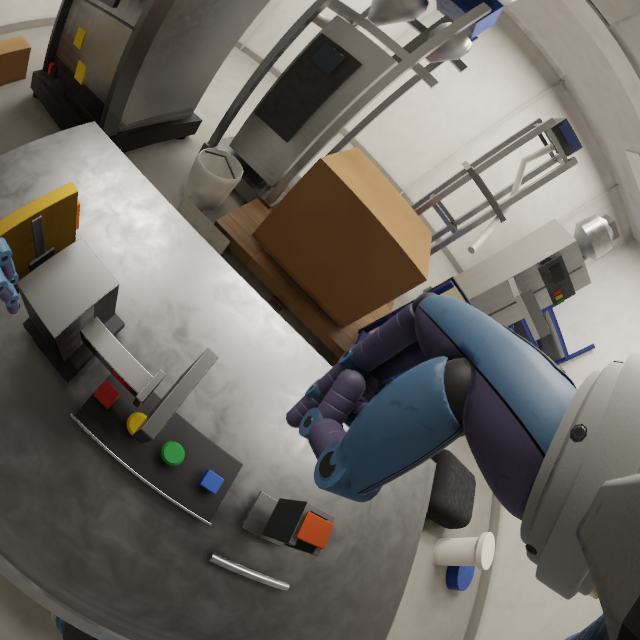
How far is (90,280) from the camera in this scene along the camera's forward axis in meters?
0.294

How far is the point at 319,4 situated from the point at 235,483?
7.520 ft

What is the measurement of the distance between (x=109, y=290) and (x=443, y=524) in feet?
8.993

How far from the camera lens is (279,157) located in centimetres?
190.7

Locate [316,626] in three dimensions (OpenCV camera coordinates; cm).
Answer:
(-0.8, 68.4, 38.0)

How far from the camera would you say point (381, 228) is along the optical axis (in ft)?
4.848

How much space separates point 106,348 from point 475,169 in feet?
8.893

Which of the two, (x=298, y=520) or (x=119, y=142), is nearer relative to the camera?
(x=298, y=520)

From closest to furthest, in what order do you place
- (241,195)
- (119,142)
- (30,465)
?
(30,465) < (119,142) < (241,195)

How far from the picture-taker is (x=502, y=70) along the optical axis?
287.5cm

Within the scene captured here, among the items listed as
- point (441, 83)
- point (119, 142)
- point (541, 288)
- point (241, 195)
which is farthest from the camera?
point (441, 83)

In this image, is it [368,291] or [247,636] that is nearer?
[247,636]

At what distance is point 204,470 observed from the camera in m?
0.416

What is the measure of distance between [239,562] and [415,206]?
310.9cm

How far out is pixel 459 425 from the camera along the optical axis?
7.6cm

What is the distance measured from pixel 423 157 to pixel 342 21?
4001 mm

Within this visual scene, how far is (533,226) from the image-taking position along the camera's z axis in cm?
436.4

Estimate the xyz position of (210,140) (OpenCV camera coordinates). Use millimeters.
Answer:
(-859, -1409, 1845)

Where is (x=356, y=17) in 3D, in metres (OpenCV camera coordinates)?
(0.249, -2.065, 1.173)

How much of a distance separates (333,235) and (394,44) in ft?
4.774

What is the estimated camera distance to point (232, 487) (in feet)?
1.501

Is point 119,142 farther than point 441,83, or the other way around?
point 441,83

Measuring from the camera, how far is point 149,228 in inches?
21.94
